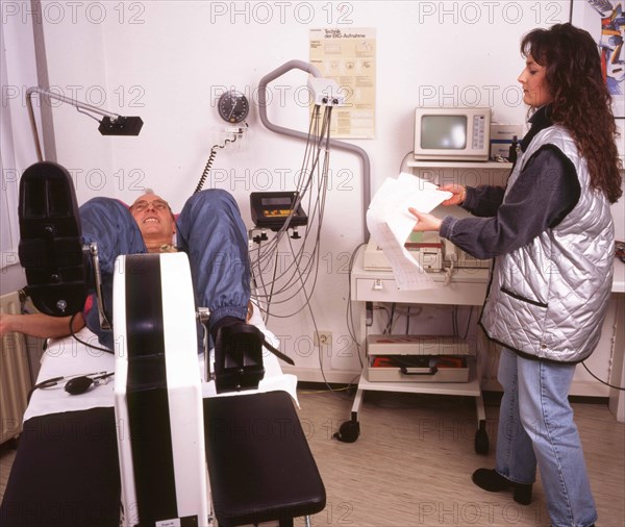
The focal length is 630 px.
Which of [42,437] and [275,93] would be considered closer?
[42,437]

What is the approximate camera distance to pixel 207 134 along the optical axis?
9.38 feet

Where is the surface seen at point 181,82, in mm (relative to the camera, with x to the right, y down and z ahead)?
(-587, -812, 2824)

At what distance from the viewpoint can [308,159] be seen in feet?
9.21

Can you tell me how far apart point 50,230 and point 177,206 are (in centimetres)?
195

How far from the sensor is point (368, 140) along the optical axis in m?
2.74

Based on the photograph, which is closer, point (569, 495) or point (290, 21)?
point (569, 495)

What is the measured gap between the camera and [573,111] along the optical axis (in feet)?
5.39

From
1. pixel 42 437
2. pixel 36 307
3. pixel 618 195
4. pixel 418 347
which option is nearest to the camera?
pixel 36 307

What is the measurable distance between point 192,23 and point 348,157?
2.97 ft

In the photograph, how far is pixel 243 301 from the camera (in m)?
1.51

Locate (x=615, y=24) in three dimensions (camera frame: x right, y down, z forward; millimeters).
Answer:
(1189, -940, 2471)

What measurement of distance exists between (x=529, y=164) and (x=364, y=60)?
1.21 m

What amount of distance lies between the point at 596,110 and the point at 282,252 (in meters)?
1.59

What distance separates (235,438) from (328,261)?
5.09 ft

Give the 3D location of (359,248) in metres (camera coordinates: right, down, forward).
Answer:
(0.21, -0.07, 2.78)

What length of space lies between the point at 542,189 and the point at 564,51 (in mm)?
381

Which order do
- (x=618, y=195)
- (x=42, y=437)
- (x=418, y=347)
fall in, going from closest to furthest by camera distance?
(x=42, y=437), (x=618, y=195), (x=418, y=347)

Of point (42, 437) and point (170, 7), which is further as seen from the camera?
point (170, 7)

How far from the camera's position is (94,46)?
2.81 m

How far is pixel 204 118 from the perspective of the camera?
2.85 meters

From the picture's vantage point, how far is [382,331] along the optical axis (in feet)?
9.70

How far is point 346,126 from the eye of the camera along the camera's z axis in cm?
274
